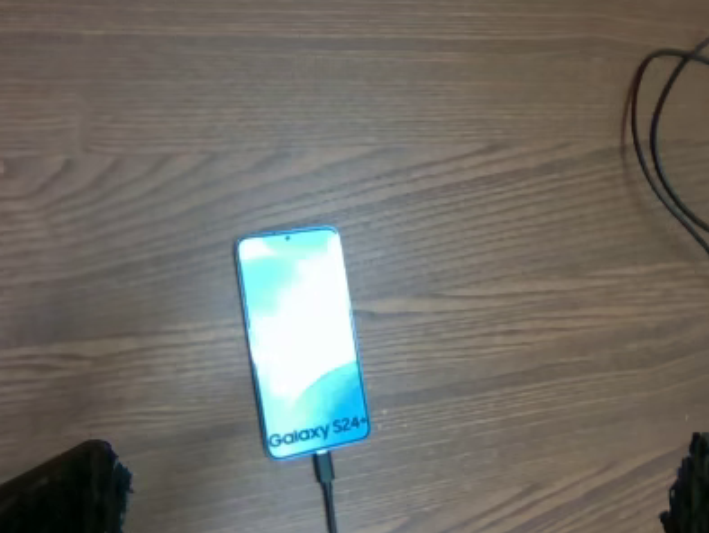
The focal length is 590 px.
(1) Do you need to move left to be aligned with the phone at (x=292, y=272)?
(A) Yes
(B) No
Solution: A
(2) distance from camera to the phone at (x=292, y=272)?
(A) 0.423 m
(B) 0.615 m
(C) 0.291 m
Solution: A
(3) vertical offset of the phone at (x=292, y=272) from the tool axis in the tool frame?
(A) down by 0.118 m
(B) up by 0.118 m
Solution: A
